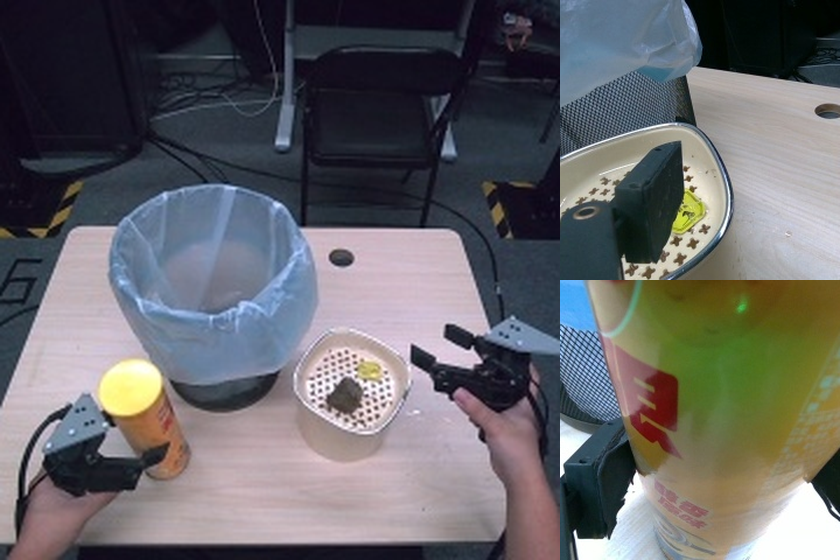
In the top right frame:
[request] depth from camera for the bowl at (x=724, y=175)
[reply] 15.7cm.
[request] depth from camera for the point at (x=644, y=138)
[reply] 22.9cm.
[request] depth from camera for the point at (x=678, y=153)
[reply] 9.8cm.
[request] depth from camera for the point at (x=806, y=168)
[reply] 31.3cm.
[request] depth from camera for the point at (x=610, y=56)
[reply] 20.7cm.
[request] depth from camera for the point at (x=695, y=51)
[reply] 29.2cm.
